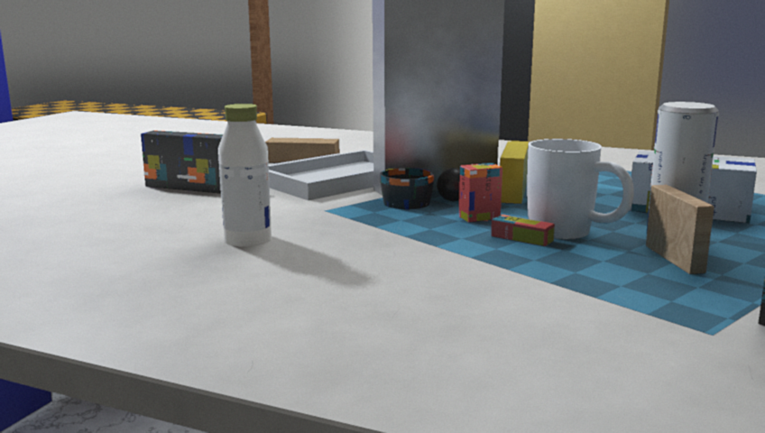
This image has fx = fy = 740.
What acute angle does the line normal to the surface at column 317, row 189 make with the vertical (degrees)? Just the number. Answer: 90
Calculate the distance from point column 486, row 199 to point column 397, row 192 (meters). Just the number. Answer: 0.11
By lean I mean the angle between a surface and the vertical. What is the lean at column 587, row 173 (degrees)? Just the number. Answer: 1
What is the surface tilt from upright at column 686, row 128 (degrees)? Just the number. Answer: 0
